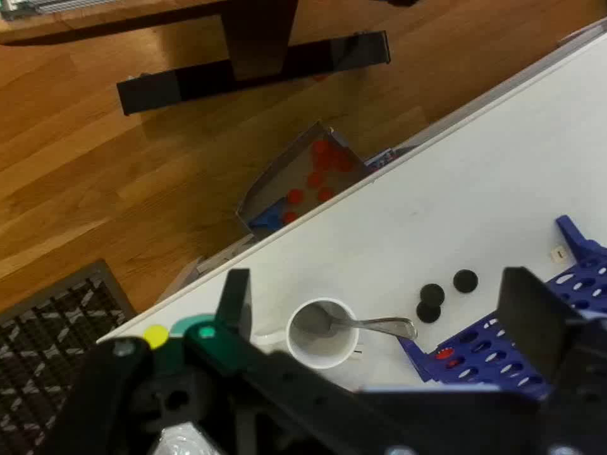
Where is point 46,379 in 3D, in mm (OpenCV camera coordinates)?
(-711, 421, 1260)

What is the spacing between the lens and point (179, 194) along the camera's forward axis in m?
1.20

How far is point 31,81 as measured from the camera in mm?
1134

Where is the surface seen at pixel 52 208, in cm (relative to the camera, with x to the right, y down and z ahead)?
(-64.8, -5.0, 117.8)

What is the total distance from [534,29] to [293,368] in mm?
1388

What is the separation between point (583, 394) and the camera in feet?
0.29

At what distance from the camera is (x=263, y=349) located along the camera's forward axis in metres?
0.53

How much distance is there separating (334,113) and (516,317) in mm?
1106

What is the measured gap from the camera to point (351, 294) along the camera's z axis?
2.019 ft

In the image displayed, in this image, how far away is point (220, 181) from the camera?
120.3cm

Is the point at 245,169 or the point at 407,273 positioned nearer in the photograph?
the point at 407,273

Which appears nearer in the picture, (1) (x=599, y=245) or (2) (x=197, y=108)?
(1) (x=599, y=245)

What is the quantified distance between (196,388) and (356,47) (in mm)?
1148

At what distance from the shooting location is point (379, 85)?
1207mm

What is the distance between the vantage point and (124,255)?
1207 millimetres

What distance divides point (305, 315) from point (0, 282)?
1.01 meters

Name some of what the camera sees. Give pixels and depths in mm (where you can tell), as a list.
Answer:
- bottle (183,440)
- counter (389,228): 610 mm

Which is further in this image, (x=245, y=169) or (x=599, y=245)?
(x=245, y=169)
